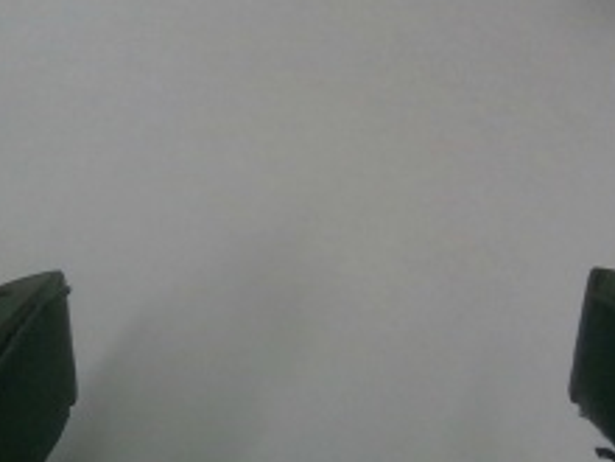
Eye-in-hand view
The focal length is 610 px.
(1) Work out how far point column 339, row 4 is from the camera's viewpoint.
Solution: 8.7 inches
(2) Of the two, point column 448, row 312 and point column 300, row 1, which is closest to the camera?
Solution: point column 448, row 312
(3) What's the camera's distance to point column 591, row 37?
Solution: 10.9 inches
(4) If you measured from the camera, how much farther would point column 594, row 54 be than point column 490, row 200?
Solution: 2.7 inches
